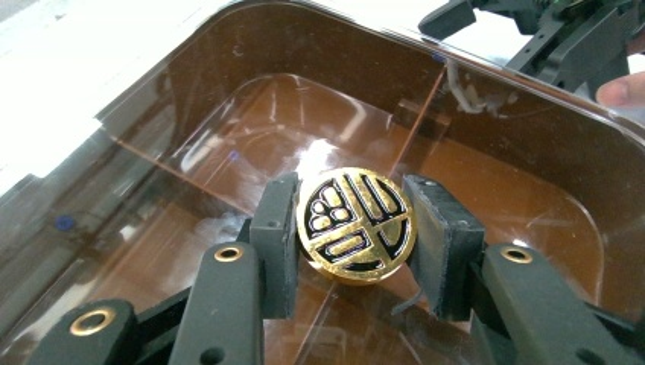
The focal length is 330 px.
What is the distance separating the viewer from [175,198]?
187mm

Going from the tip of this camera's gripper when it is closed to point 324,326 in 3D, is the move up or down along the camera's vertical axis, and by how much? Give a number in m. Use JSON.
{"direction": "down", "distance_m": 0.062}

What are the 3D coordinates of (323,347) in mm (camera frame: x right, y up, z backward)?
(0, -78, -156)

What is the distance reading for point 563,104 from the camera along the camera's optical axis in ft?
0.542

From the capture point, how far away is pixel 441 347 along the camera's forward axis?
15.8 cm

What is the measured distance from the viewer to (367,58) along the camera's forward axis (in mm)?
201

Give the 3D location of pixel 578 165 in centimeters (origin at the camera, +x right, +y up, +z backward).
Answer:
(14.2, 1.0, -18.2)

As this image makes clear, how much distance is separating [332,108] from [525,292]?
0.599 ft

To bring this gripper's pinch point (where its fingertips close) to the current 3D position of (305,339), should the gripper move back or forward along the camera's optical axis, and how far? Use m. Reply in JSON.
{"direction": "forward", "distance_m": 0.043}

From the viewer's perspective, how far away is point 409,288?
0.170m

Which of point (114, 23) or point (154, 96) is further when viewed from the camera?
point (114, 23)

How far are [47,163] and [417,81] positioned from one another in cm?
19.0

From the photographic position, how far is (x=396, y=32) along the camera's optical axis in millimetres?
182

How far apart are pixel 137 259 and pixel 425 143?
0.181 metres

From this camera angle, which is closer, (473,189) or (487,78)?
(487,78)

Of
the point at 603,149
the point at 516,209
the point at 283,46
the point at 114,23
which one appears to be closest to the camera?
the point at 603,149

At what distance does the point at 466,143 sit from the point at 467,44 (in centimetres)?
10.8

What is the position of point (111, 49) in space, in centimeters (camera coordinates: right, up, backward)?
(-16.6, 10.5, -25.8)

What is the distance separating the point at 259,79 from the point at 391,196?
0.568ft

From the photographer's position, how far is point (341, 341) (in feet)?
0.517

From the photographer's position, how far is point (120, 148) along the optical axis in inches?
6.55

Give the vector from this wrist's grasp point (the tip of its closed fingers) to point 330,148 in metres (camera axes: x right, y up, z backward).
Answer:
(-0.004, 0.029, -0.097)

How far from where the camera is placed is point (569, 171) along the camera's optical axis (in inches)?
7.40

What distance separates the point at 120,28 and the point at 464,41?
0.284 meters

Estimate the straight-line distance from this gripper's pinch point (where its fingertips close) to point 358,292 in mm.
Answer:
73

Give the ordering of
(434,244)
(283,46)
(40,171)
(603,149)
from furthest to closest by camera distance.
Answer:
(283,46) > (603,149) > (40,171) > (434,244)

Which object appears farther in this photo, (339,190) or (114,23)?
(114,23)
